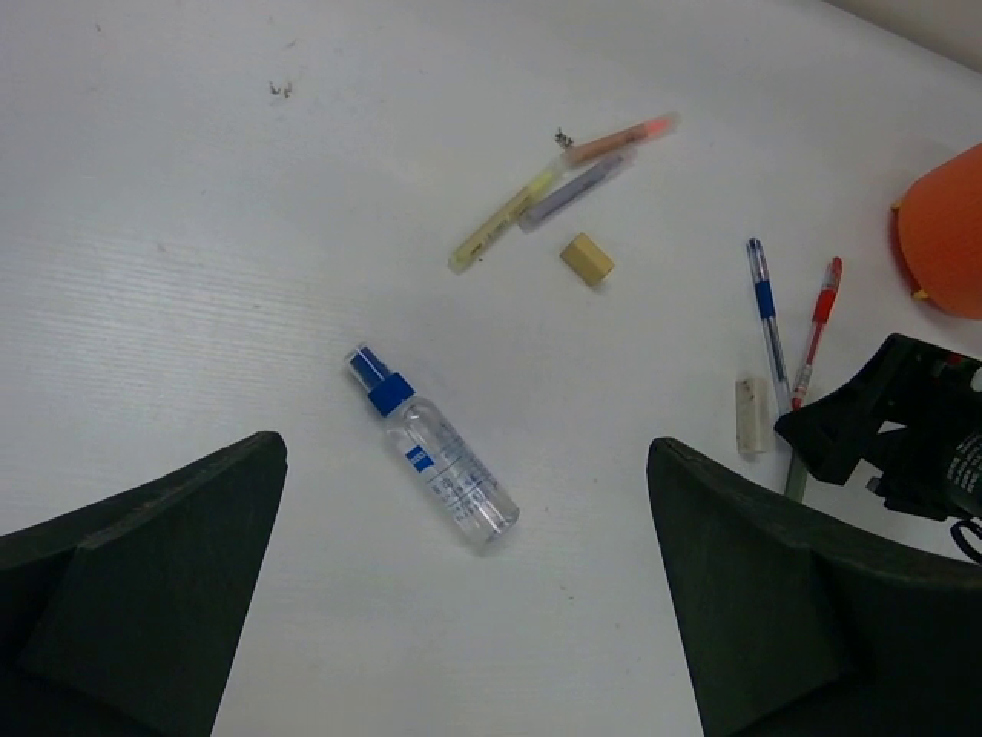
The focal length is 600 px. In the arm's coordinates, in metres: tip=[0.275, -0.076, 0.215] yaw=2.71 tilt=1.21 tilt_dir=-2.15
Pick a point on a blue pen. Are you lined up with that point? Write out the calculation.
Blue pen: pixel (758, 264)
Going straight down, the gripper lands at: (343, 507)
Offset right in the picture ≈ 0.305 m
Offset up in the picture ≈ 0.196 m
Picture right, in the arm's axes = (cos(yaw), sin(yaw)) = (cos(2.71), sin(2.71)) = (-0.908, 0.418)
Picture up, in the arm's axes = (-sin(yaw), cos(yaw)) = (-0.418, -0.908)
Move = offset right × picture right + offset up × picture up = 0.305 × (-0.908, 0.418) + 0.196 × (-0.418, -0.908) = (-0.359, -0.050) m
New position = tip + move = (0.275, -0.076) + (-0.359, -0.050) = (-0.084, -0.126) m
Length of the move = √((-0.359)² + (-0.050)²) = 0.362 m
Lined up (within 0.02 m)? 0.362 ≥ 0.02, so no
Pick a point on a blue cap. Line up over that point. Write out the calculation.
Blue cap: pixel (387, 387)
Going straight down, the gripper lands at: (343, 507)
Offset right in the picture ≈ 0.016 m
Offset up in the picture ≈ 0.063 m
Picture right, in the arm's axes = (cos(yaw), sin(yaw)) = (cos(2.71), sin(2.71)) = (-0.908, 0.418)
Picture up, in the arm's axes = (-sin(yaw), cos(yaw)) = (-0.418, -0.908)
Move = offset right × picture right + offset up × picture up = 0.016 × (-0.908, 0.418) + 0.063 × (-0.418, -0.908) = (-0.041, -0.051) m
New position = tip + move = (0.275, -0.076) + (-0.041, -0.051) = (0.234, -0.127) m
Length of the move = √((-0.041)² + (-0.051)²) = 0.065 m
Lined up before the move (within 0.02 m)? 0.065 ≥ 0.02, so no
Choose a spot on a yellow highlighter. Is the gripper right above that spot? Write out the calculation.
Yellow highlighter: pixel (540, 185)
Going straight down, the gripper lands at: (343, 507)
Offset right in the picture ≈ 0.117 m
Offset up in the picture ≈ 0.224 m
Picture right, in the arm's axes = (cos(yaw), sin(yaw)) = (cos(2.71), sin(2.71)) = (-0.908, 0.418)
Picture up, in the arm's axes = (-sin(yaw), cos(yaw)) = (-0.418, -0.908)
Move = offset right × picture right + offset up × picture up = 0.117 × (-0.908, 0.418) + 0.224 × (-0.418, -0.908) = (-0.200, -0.154) m
New position = tip + move = (0.275, -0.076) + (-0.200, -0.154) = (0.075, -0.230) m
Length of the move = √((-0.200)² + (-0.154)²) = 0.252 m
Lined up (within 0.02 m)? 0.252 ≥ 0.02, so no
